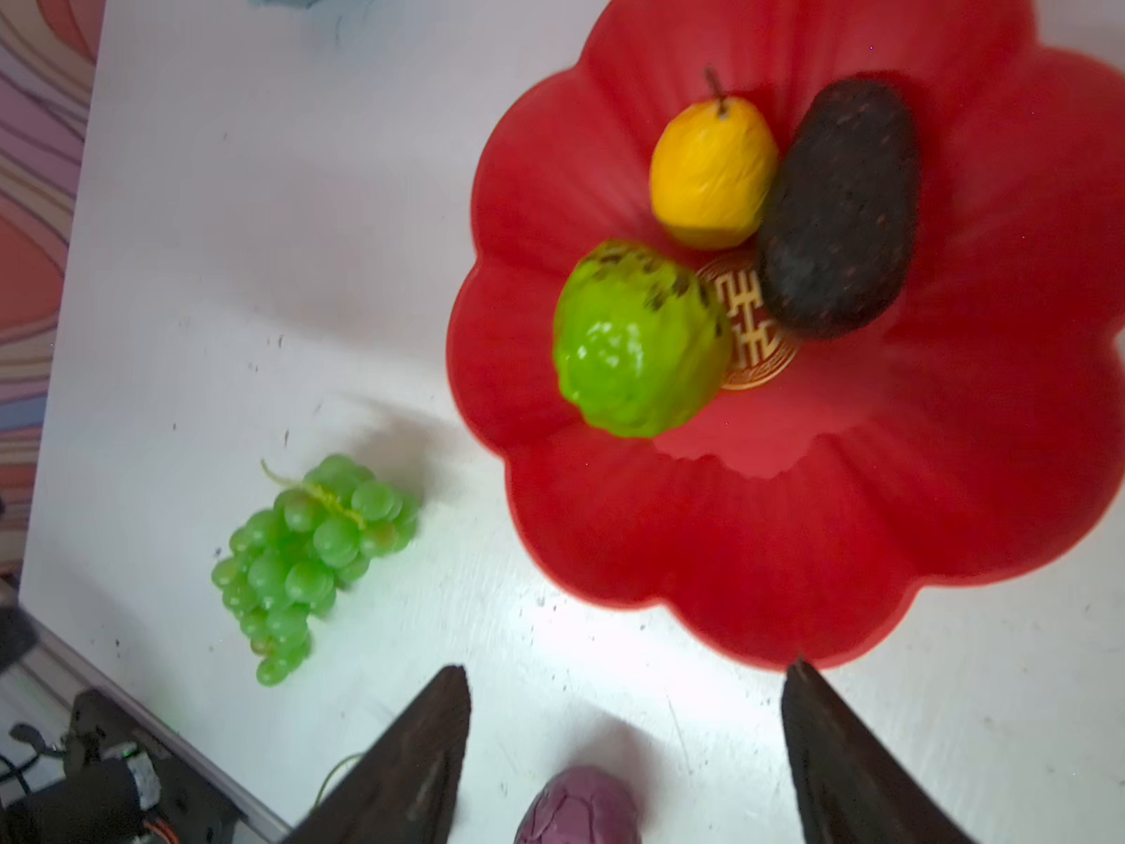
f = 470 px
Q1. If the red scalloped fruit bowl at (927,455) slid sideways at a constant speed, which way, left or right, would get it out of the photo sooner?
A1. right

Q2. Reading the picture upward from its lower edge, which comes last, the bumpy bright green fruit at (640,321) or the purple ball?
A2. the bumpy bright green fruit

Q3. Counting pixel columns from the left edge, does the red scalloped fruit bowl at (927,455) come after the middle column?
A3. yes

